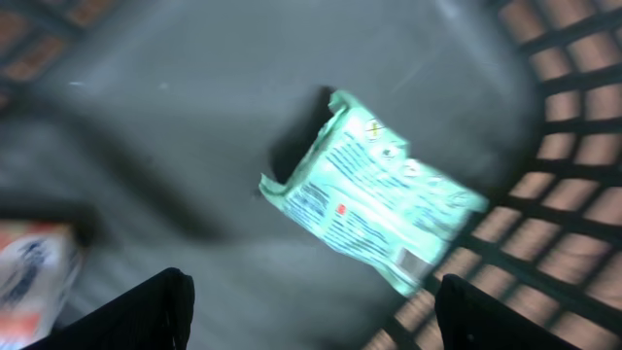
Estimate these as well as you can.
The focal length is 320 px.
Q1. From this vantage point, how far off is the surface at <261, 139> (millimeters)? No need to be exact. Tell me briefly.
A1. Maybe 184mm.

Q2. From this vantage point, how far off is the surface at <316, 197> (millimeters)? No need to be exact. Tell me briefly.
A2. Maybe 169mm.

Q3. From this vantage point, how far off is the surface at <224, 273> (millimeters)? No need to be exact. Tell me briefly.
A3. Maybe 191mm.

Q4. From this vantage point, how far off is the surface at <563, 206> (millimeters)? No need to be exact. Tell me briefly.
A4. Maybe 174mm.

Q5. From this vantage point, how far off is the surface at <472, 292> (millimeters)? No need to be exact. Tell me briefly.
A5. Maybe 79mm.

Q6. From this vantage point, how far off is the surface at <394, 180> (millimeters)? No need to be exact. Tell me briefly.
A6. Maybe 176mm.

